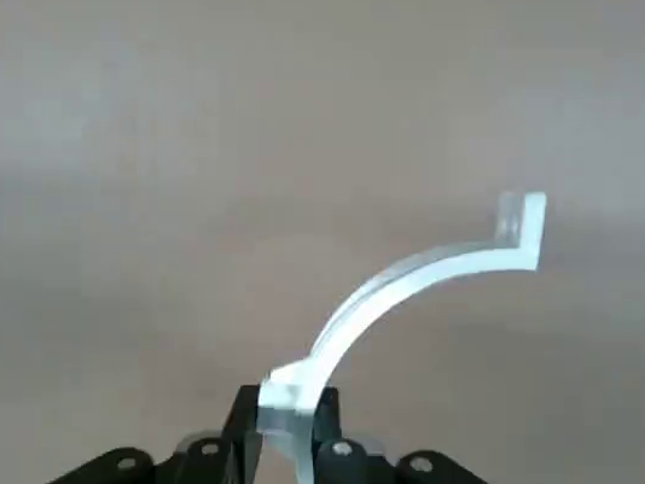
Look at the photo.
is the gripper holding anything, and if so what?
yes, a white curved piece

How far is the spot at pixel column 411, row 280 from where the picture was taken? No need to be exact. Write numbers in words.
thirteen centimetres

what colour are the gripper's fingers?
black

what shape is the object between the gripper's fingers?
a curved arc with bent ends

